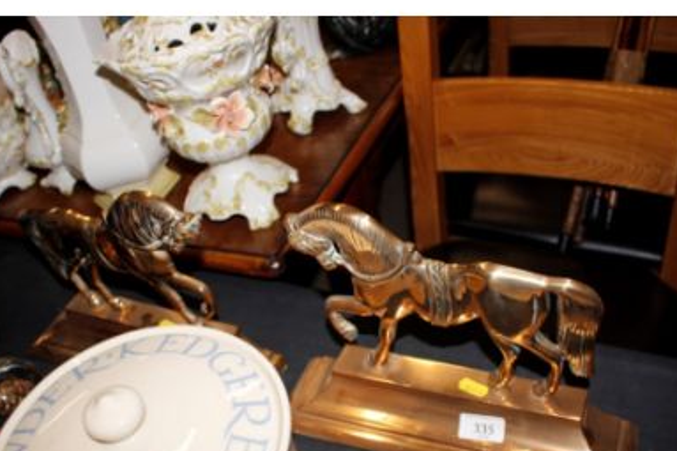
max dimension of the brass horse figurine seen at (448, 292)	10.5 in.
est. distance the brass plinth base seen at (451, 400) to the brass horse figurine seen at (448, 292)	4.7 in.
